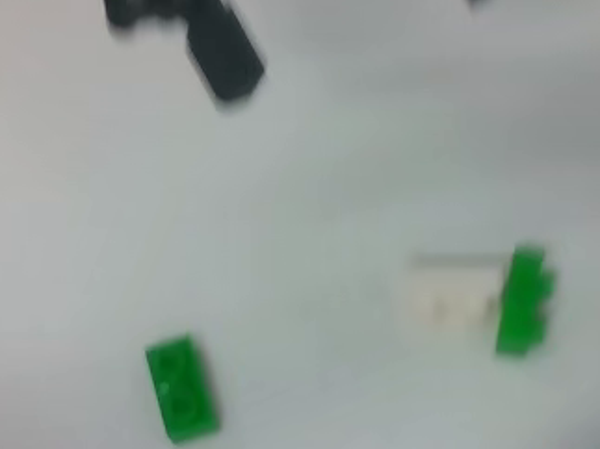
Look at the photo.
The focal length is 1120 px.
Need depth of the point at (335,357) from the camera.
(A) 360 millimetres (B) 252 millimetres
A
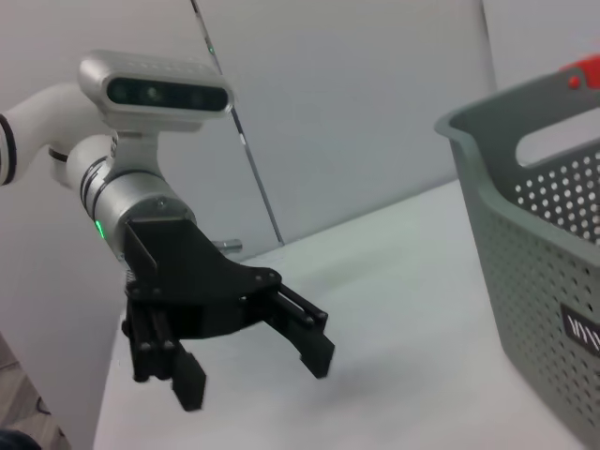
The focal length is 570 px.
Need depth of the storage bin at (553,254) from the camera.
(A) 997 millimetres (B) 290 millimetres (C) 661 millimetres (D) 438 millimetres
B
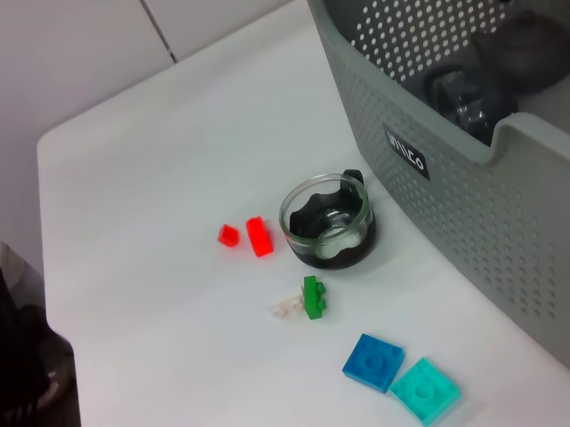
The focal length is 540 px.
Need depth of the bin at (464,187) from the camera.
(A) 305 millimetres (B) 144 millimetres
A
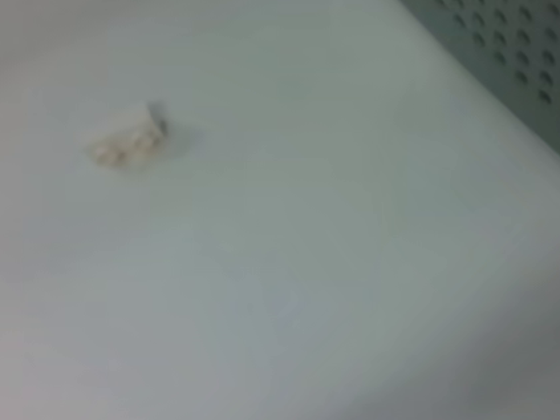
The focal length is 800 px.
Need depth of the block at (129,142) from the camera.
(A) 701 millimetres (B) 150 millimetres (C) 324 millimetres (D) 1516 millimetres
C
